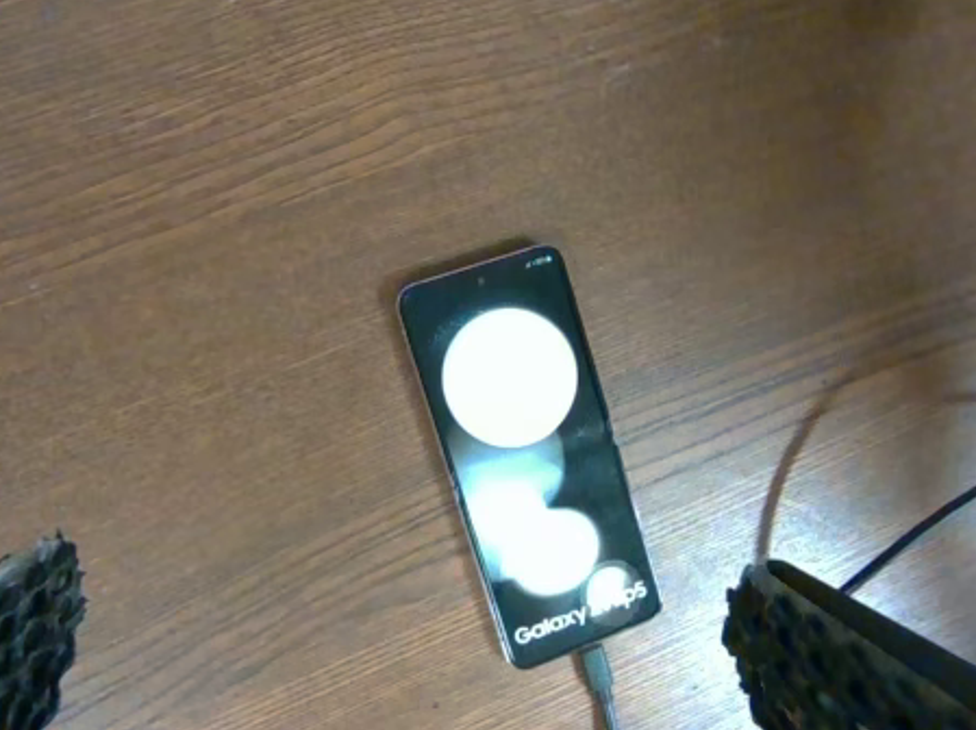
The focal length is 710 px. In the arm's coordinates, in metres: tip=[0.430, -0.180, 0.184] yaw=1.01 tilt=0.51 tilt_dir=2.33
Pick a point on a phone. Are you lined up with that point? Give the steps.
Phone: at (490, 316)
Spot straight below the gripper: (351, 443)
Error right in the image ≈ 0.055 m
Error up in the image ≈ 0.052 m
Image right, in the arm's axes = (cos(yaw), sin(yaw)) = (cos(1.01), sin(1.01)) = (0.532, 0.847)
Image up, in the arm's axes = (-sin(yaw), cos(yaw)) = (-0.847, 0.532)
Move = error right * image right + error up * image up = 0.055 * (0.532, 0.847) + 0.052 * (-0.847, 0.532) = (-0.015, 0.074) m
Target = tip + move = (0.430, -0.180) + (-0.015, 0.074) = (0.415, -0.106) m
Distance to move = sqrt((-0.015)^2 + 0.074^2) = 0.076 m
Lined up (within 0.02 m)? 0.076 >= 0.02, so no
